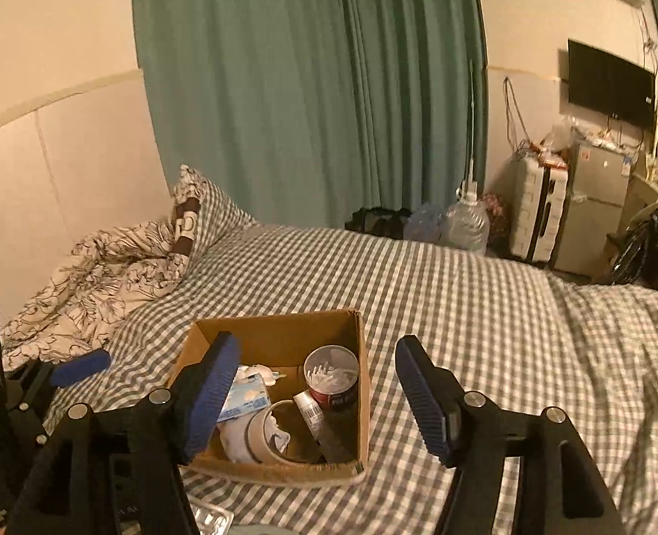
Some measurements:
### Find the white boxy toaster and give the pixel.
I can't see the white boxy toaster here.

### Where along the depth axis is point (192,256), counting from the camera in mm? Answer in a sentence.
Point (192,256) sits 586mm from the camera.

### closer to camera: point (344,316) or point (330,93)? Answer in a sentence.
Out of point (344,316) and point (330,93), closest to the camera is point (344,316).

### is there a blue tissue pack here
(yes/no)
Yes.

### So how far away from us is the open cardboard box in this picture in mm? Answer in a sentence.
The distance between the lens and the open cardboard box is 371mm.

